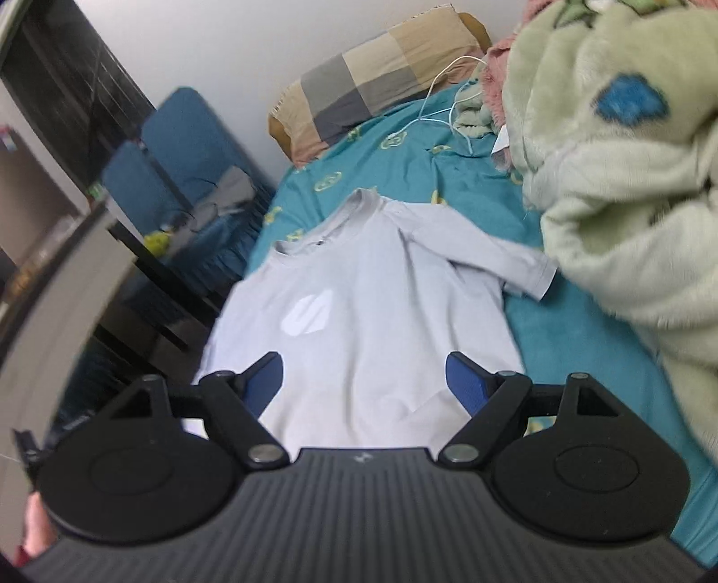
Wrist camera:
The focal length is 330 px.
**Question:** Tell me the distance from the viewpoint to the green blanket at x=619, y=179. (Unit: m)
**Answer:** 0.170 m.

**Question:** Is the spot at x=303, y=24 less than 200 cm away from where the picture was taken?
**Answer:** yes

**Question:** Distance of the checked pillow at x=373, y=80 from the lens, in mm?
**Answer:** That's 867 mm.

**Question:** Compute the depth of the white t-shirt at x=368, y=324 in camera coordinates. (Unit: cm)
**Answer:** It's 39.2 cm away.

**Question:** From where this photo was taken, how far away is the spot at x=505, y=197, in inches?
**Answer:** About 18.4 in.

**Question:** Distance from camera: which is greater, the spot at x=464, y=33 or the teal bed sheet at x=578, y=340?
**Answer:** The spot at x=464, y=33, by depth.

